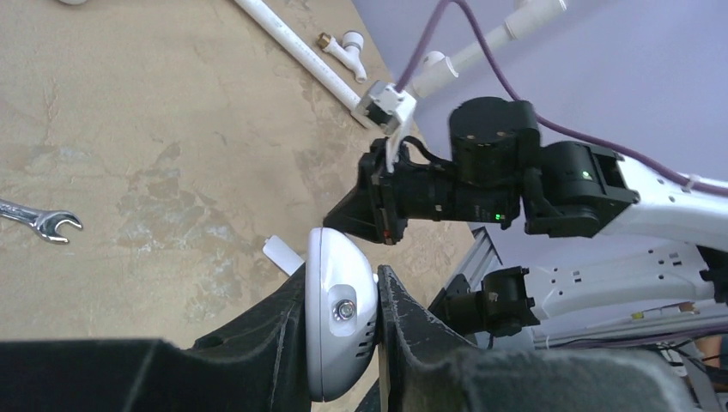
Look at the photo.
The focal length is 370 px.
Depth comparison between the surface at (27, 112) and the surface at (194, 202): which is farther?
The surface at (194, 202).
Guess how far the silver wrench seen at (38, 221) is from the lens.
25.8 cm.
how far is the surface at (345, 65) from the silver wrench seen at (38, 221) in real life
50.6 cm.
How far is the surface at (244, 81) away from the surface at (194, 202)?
18.8 cm.
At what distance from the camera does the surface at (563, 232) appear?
31.9 cm.
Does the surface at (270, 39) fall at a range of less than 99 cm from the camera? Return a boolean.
True
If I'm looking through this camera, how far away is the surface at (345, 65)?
64.7 cm.
